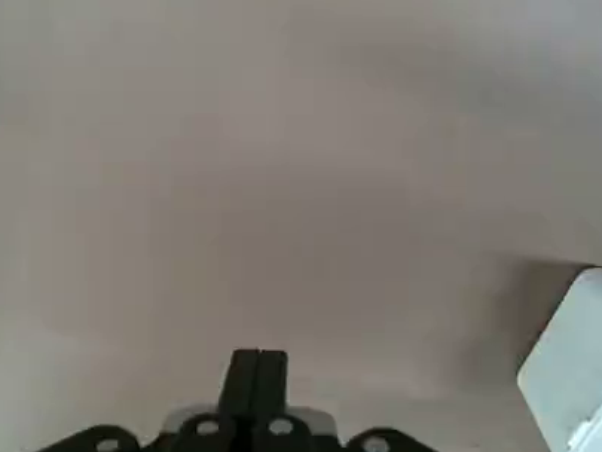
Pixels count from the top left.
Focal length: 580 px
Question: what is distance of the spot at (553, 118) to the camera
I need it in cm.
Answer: 42.8 cm

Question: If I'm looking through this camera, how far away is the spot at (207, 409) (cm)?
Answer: 12.4 cm

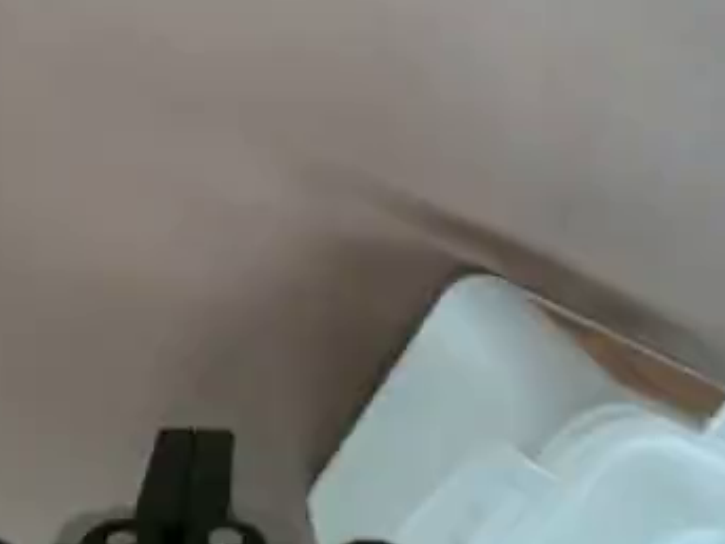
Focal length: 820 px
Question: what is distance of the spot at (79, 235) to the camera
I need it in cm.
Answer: 28.4 cm

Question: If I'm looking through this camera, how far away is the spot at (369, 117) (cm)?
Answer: 29.4 cm

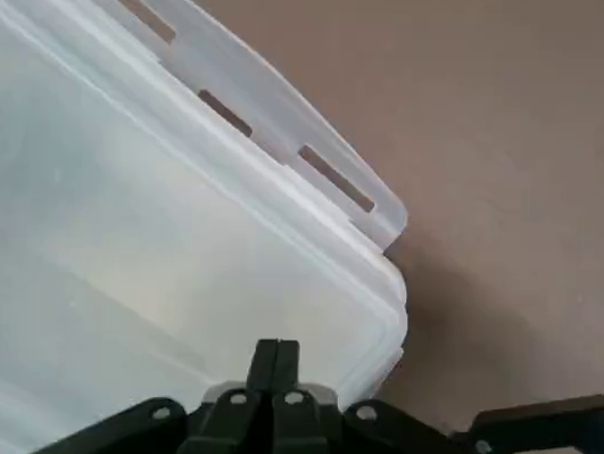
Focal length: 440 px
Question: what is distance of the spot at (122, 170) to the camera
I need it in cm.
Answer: 16.7 cm

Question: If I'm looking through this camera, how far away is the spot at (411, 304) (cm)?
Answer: 31.6 cm

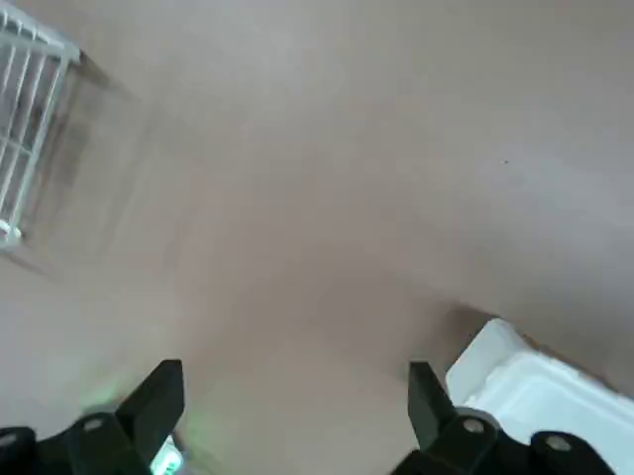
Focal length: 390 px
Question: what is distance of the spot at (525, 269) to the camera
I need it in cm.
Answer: 53.6 cm

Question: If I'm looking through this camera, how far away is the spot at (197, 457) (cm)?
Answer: 70.0 cm

